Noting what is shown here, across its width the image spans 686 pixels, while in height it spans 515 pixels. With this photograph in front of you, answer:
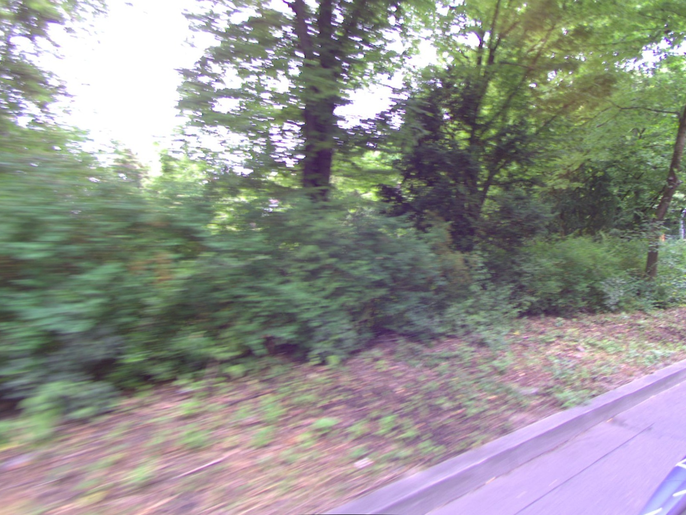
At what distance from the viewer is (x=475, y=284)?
7.89m

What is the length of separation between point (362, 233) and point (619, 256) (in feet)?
24.7

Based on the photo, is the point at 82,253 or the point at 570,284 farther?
the point at 570,284

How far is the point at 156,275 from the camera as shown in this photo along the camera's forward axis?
3.53 meters

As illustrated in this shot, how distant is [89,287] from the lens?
10.3ft

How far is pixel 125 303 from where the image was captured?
12.1ft

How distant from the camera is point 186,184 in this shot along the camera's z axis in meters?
3.88

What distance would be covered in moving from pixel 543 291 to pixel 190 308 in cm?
638

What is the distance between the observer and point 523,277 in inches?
296

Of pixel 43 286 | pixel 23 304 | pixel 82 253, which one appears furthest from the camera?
pixel 82 253

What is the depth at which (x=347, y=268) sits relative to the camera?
192 inches

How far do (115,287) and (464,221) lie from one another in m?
6.31

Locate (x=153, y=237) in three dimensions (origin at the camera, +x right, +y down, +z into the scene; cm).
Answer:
(-165, -16, 374)

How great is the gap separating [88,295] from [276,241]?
2681 millimetres

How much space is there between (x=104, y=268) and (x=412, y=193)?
6457mm

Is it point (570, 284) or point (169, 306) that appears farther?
point (570, 284)

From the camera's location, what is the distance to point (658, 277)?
35.0ft

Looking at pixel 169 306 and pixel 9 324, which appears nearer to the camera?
pixel 9 324

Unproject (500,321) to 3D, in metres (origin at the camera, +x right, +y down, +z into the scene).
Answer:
(2.61, 1.02, 7.02)

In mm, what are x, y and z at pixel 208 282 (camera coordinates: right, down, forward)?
(-1310, 230, 4160)

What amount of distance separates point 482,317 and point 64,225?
18.2ft

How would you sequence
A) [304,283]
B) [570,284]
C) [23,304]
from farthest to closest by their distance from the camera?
[570,284]
[304,283]
[23,304]

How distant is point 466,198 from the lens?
8224mm
